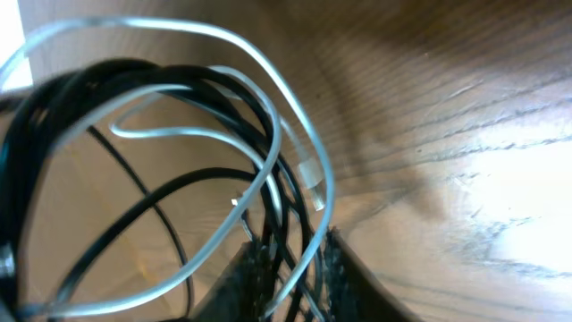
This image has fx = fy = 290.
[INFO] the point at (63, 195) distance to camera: 774 millimetres
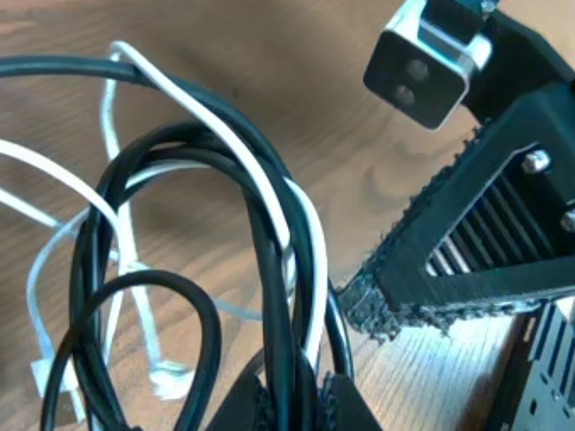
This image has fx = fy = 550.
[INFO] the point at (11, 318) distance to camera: 235 millimetres
